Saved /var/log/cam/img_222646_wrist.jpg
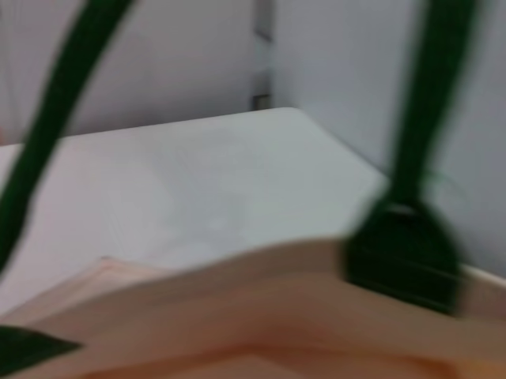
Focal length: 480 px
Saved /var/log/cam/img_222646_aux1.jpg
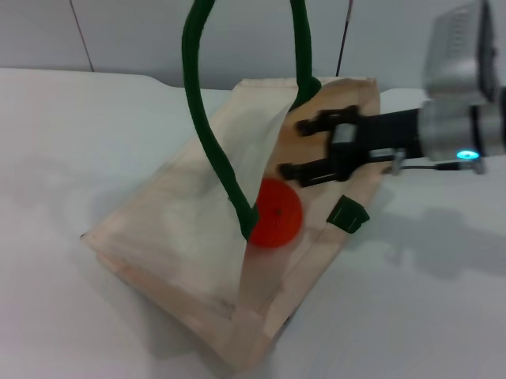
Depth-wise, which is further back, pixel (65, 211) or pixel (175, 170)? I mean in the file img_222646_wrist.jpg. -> That's pixel (175, 170).
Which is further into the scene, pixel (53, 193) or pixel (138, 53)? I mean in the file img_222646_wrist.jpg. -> It's pixel (138, 53).
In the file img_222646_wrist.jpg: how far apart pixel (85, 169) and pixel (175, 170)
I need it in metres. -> Roughly 0.110 m.
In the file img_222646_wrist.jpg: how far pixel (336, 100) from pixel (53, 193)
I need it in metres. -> It comes to 0.385 m.
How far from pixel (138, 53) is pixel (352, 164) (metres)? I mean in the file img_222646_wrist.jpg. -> Looks like 0.352 m.
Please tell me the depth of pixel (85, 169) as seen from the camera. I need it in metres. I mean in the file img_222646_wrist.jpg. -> Close to 0.591 m.
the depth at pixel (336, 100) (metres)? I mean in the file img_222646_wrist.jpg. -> Roughly 0.669 m from the viewpoint.
